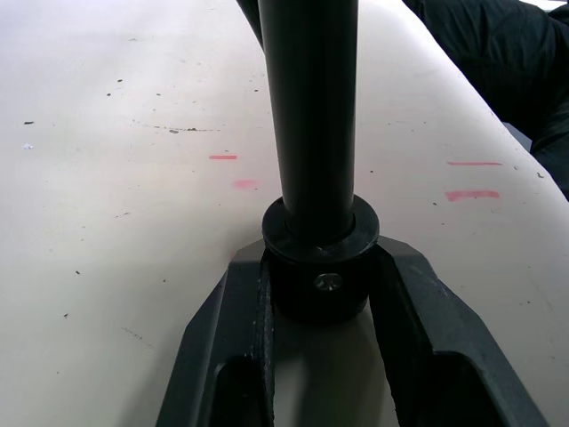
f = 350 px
> Next: depth of point (558, 193) minus depth of point (91, 318). I need it in centimeters. Use a full sentence.
Compared with point (91, 318), point (558, 193) is farther from the lens by 4.0 centimetres.
> Which object has the greater depth, point (358, 354) or point (188, 221)? Use a full sentence.
In this photo, of point (358, 354) and point (188, 221), the more distant one is point (188, 221).
> Which has more distance from the camera: point (537, 276) or point (235, 261)? Use a full sentence.
Checking point (235, 261) against point (537, 276), the farther from the camera turns out to be point (537, 276).
> Point (528, 185) is how far from the camera in centimeters? Use a full sentence.
The camera is separated from point (528, 185) by 13.7 centimetres.
